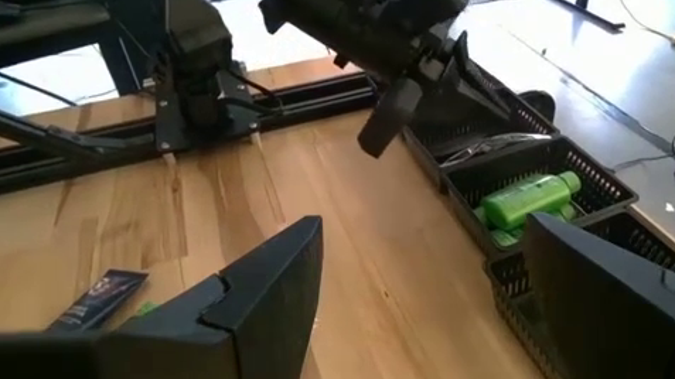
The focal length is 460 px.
**Question:** Of the two upright gridlines in a rule-of-thirds overlay, which one, left or right, is more distant from the green bottle at pixel (538, 194)?
A. right
B. left
**Answer:** B

**Question:** Facing the same way as the lens, would the black slotted plastic basket at pixel (620, 229) be off to your right or left?
A. right
B. left
**Answer:** A

**Question:** In the camera's view, shifting the gripper which way, left or right, would widen the sideways gap to the green bottle at pixel (538, 194)?
A. left
B. right
**Answer:** A

**Question:** Bucketing x into two bins where bin 0 is the right half, which does the part of the black slotted plastic basket at pixel (620, 229) fall in, column 1 or column 0?
A. column 1
B. column 0
**Answer:** B

